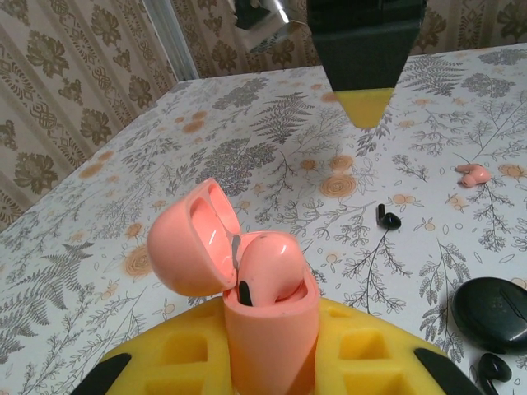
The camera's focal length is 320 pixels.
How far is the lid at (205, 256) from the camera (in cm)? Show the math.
Actual span ≈ 2.0 cm
Edges: (171, 206), (227, 289)
Apparent span = sqrt((227 - 171)^2 + (289 - 206)^2) = 100 px
Distance from the camera = focal length * actual span / apparent span = 320 * 2.0 / 100 = 6.4 cm
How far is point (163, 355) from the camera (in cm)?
6.5
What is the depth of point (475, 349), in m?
0.200
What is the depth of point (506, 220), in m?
0.262
